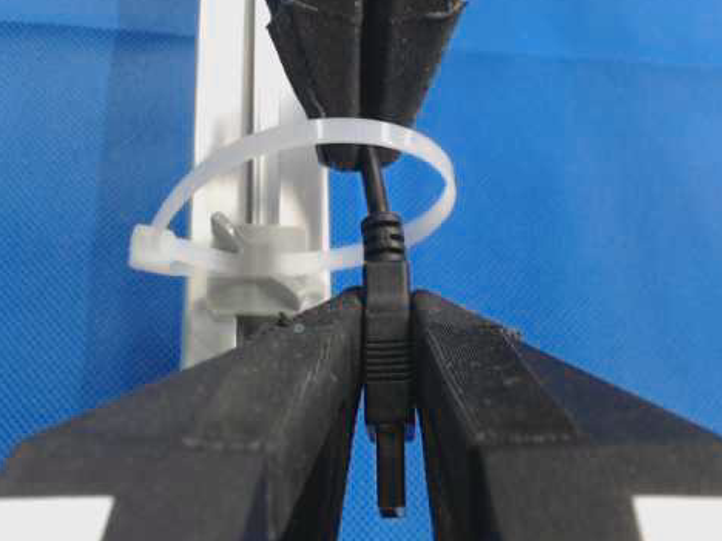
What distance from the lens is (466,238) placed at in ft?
0.789

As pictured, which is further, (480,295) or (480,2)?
(480,2)

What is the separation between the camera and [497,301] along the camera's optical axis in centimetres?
23.2

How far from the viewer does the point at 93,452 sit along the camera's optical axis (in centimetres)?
7.5

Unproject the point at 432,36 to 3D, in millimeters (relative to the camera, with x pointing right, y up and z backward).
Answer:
(11, 35, -146)

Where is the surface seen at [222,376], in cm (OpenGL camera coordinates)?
(-1.4, -1.1, -9.9)

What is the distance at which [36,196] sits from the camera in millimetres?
230

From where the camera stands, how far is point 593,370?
0.743ft

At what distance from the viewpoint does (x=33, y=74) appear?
0.247 metres

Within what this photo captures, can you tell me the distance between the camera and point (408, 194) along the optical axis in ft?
0.802

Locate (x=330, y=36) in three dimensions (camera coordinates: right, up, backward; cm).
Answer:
(-0.4, 3.3, -13.9)

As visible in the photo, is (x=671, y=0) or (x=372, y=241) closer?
(x=372, y=241)

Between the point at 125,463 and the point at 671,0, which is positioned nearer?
the point at 125,463

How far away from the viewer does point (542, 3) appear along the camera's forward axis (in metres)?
0.285

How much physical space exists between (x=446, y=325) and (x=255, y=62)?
12.6 centimetres

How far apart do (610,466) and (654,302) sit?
0.175 meters

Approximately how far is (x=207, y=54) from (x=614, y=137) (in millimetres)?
110

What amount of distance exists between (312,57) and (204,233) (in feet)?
0.226

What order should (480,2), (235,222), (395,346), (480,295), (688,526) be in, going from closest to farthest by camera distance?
(688,526)
(395,346)
(235,222)
(480,295)
(480,2)

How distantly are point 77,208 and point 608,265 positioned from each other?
12.8 cm

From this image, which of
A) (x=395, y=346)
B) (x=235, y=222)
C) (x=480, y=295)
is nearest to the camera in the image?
(x=395, y=346)

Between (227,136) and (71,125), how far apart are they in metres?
0.046

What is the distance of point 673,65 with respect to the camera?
0.917 ft
